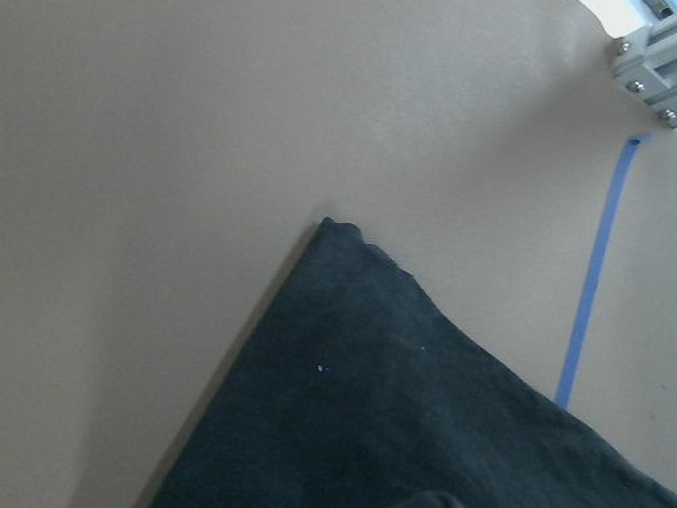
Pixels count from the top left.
delta depth the surface at (x=313, y=139) vs the surface at (x=83, y=239)? Tell me briefly.
Answer: by 4.9 cm
Which of these is closer to the viewer: the surface at (x=640, y=180) or the surface at (x=114, y=355)? Tell me briefly.
Answer: The surface at (x=114, y=355).
Determine whether the surface at (x=254, y=112) is positioned at a distance of less than 20 cm from the camera.
Answer: nope
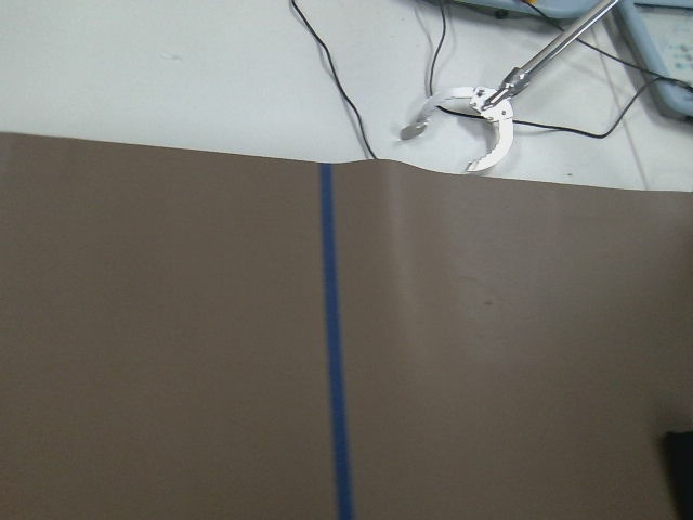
delta depth the surface at (x=25, y=100) vs the surface at (x=321, y=258)? Tell me briefly.
Answer: by 13.6 cm
Which of these is closer to the viewer: the surface at (x=394, y=75) or the surface at (x=250, y=277)? Tell me briefly.
Answer: The surface at (x=250, y=277).
Determine whether the surface at (x=664, y=103) is positioned at a distance of less than 50 cm from the camera.
Answer: nope
